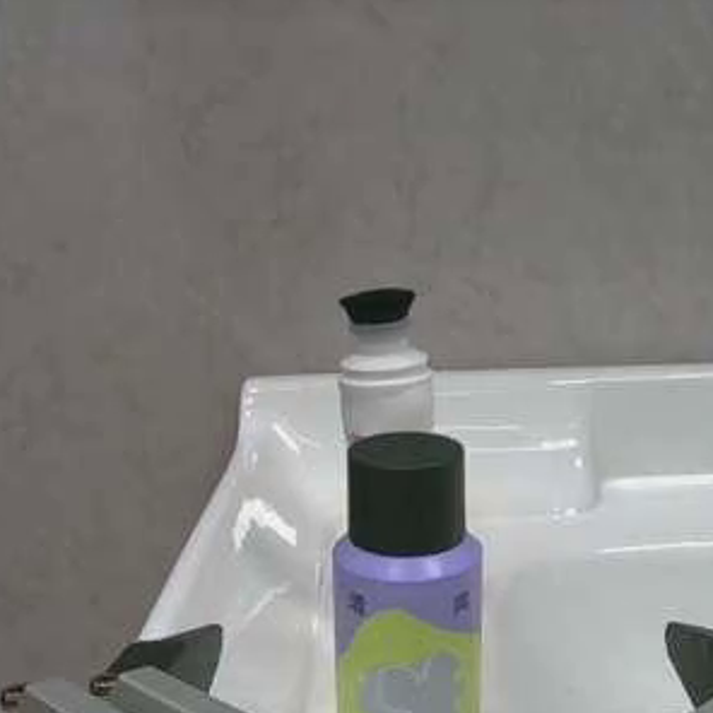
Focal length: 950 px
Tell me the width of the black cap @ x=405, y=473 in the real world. 1.3 inches
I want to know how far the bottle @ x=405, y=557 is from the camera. 10.6 inches
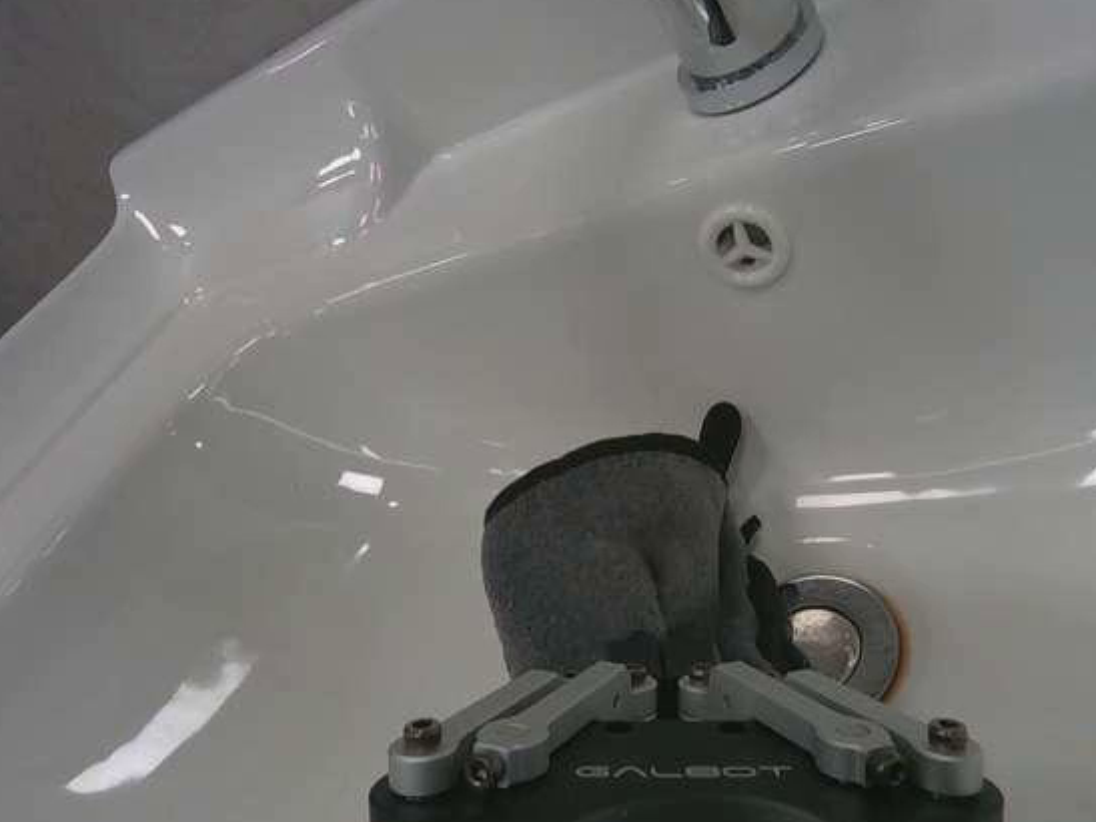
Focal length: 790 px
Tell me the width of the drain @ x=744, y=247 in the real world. 1.1 inches
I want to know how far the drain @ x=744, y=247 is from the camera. 9.9 inches
